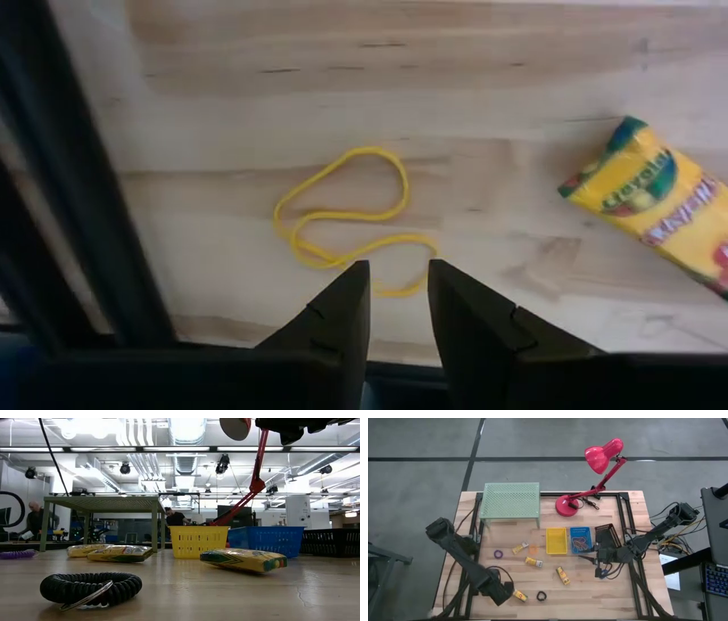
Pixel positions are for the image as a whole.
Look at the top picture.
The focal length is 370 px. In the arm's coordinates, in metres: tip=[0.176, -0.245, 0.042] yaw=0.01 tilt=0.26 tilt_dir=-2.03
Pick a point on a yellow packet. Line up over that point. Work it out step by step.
Yellow packet: pixel (666, 205)
Spot straight below the gripper: (407, 183)
Gap right in the picture ≈ 0.089 m
Gap up in the picture ≈ 0.006 m, after correcting for the viewing angle (in raw pixels, the point is below the landing spot)
Picture right, in the arm's axes = (cos(yaw), sin(yaw)) = (cos(0.01), sin(0.01)) = (1.000, 0.010)
Picture up, in the arm's axes = (-sin(yaw), cos(yaw)) = (-0.010, 1.000)
Move = gap right · picture right + gap up · picture up = 0.089 · (1.000, 0.010) + 0.006 · (-0.010, 1.000) = (0.089, 0.007) m
Goal = tip + move = (0.176, -0.245) + (0.089, 0.007) = (0.265, -0.238) m
Length of the move = √(0.089² + 0.007²) = 0.089 m
Lined up before moving (within 0.02 m)? 0.089 ≥ 0.02, so no
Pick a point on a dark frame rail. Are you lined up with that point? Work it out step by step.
Dark frame rail: pixel (79, 195)
Spot straight below the gripper: (407, 183)
Gap right in the picture ≈ -0.143 m
Gap up in the picture ≈ -0.007 m
Picture right, in the arm's axes = (cos(yaw), sin(yaw)) = (cos(0.01), sin(0.01)) = (1.000, 0.010)
Picture up, in the arm's axes = (-sin(yaw), cos(yaw)) = (-0.010, 1.000)
Move = gap right · picture right + gap up · picture up = -0.143 · (1.000, 0.010) + (-0.007) · (-0.010, 1.000) = (-0.143, -0.008) m
Goal = tip + move = (0.176, -0.245) + (-0.143, -0.008) = (0.033, -0.253) m
Length of the move = √((-0.143)² + (-0.008)²) = 0.143 m
Lined up (within 0.02 m)? 0.143 ≥ 0.02, so no
